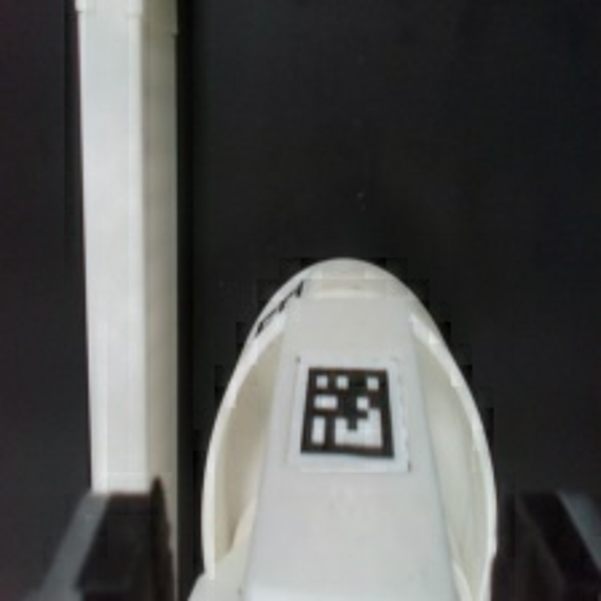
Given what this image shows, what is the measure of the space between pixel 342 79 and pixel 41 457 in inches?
6.15

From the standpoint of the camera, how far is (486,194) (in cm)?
15.8

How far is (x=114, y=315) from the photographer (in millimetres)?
141

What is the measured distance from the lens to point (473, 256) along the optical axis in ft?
0.53

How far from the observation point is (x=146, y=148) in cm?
13.7

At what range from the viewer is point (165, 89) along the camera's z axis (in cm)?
15.0

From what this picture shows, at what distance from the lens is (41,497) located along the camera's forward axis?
187 millimetres

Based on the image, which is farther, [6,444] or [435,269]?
[6,444]

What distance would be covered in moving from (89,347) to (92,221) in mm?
24

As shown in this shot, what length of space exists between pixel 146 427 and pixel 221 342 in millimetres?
37

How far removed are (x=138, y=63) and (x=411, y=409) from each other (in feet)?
0.33

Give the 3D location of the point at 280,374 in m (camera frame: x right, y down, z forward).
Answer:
(-0.006, 0.011, 0.106)

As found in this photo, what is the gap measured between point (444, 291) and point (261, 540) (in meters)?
0.11

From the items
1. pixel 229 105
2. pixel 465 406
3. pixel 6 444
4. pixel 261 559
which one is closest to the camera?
pixel 261 559

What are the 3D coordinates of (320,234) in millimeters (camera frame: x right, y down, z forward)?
(6, -13, 165)

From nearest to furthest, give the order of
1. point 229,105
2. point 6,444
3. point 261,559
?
point 261,559 < point 229,105 < point 6,444

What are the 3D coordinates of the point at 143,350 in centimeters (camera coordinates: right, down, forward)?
(-5.4, 1.0, 14.2)

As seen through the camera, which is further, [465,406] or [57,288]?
[57,288]

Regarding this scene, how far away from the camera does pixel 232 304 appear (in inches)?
6.71

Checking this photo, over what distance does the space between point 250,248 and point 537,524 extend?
11.6cm

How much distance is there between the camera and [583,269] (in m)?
0.16

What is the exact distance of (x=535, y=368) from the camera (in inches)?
6.49

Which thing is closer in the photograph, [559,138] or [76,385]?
[559,138]
